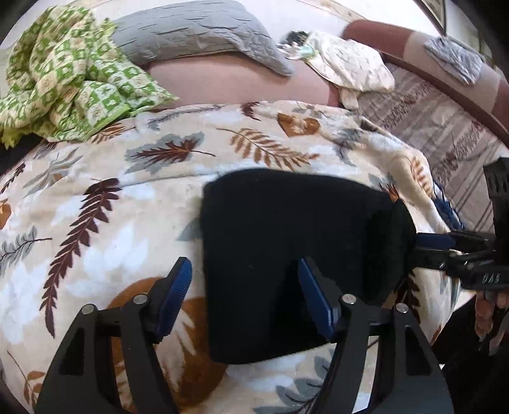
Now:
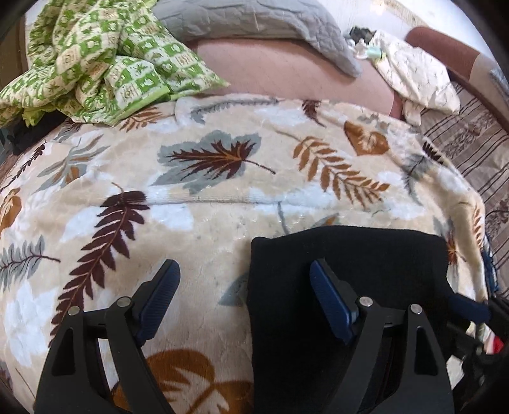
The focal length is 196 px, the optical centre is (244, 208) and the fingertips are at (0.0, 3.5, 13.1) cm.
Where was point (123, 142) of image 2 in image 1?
[95, 150]
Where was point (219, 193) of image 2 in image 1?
[172, 171]
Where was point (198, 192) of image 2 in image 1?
[157, 172]
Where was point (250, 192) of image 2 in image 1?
[195, 167]
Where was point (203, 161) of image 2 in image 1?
[159, 155]
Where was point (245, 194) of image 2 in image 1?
[191, 169]
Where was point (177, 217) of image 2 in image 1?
[142, 191]
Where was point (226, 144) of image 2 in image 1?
[176, 142]
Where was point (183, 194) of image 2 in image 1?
[146, 175]
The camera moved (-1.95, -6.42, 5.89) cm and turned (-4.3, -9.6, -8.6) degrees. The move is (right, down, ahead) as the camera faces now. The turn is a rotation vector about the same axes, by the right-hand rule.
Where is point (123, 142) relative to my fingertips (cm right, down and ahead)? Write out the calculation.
In image 1: (95, 150)
Lens distortion: too large to triangulate
Depth by eye ~ 24.8 cm
Right of the camera ~ -18.7 cm
Down from the camera ~ -10.1 cm
Offset = (right, down, depth) - fingertips = (-18.7, -10.1, 24.8) - (0.0, 3.5, 13.1) = (-18.7, -13.6, 11.7) cm
Between the fingers? no
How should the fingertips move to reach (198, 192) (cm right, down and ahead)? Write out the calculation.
In image 1: (157, 172)
Lens distortion: too large to triangulate
Depth by eye ~ 19.1 cm
Right of the camera = (x - centre x) * depth / focal length = (198 - 244) * 19.1 / 196 = -4.5 cm
Down from the camera = (y - centre y) * depth / focal length = (192 - 208) * 19.1 / 196 = -1.6 cm
Offset = (right, down, depth) - fingertips = (-4.5, -1.6, 19.1) - (0.0, 3.5, 13.1) = (-4.5, -5.1, 6.0) cm
Between the fingers? no
